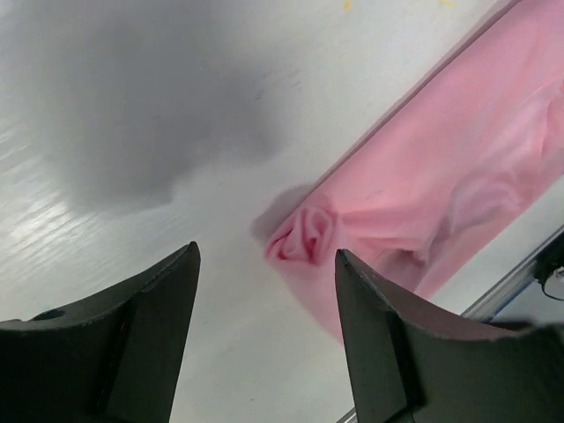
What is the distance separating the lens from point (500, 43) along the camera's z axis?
0.719 ft

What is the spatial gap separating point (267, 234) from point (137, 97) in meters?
0.106

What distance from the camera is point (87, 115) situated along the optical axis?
0.439 feet

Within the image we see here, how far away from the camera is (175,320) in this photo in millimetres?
118

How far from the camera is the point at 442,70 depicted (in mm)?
215

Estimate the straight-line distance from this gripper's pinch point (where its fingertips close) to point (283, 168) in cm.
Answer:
6.1

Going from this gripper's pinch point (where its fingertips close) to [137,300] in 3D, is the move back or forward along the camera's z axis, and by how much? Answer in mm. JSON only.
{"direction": "back", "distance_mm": 62}

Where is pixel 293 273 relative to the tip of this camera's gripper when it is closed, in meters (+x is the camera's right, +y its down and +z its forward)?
(0.015, 0.021, 0.077)

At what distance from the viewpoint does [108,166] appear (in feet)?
0.482

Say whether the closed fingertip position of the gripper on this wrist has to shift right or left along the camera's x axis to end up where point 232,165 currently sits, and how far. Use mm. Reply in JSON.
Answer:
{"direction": "left", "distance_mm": 19}

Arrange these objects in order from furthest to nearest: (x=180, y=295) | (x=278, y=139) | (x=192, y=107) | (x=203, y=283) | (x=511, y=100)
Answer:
1. (x=511, y=100)
2. (x=203, y=283)
3. (x=278, y=139)
4. (x=192, y=107)
5. (x=180, y=295)

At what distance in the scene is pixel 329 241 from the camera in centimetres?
22.3

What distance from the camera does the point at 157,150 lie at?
0.504ft

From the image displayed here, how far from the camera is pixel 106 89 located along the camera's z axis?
13.3 centimetres

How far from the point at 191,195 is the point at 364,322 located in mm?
109

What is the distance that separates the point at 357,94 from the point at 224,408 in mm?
257

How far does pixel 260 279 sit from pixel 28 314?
0.125m

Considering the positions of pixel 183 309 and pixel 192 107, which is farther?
pixel 192 107

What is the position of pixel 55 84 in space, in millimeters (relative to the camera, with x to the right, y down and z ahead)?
(-82, -47, 124)

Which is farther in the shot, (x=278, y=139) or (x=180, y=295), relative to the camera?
(x=278, y=139)

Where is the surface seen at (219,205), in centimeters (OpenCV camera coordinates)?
(-3.2, -0.4, 18.4)

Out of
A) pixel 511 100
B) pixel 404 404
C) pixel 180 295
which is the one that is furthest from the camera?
pixel 511 100

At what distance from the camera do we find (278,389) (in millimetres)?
307

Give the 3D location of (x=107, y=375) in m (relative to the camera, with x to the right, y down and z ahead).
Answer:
(-0.037, 0.034, 0.072)

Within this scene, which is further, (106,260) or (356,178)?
(356,178)

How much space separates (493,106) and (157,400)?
269 mm

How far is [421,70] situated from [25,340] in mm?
226
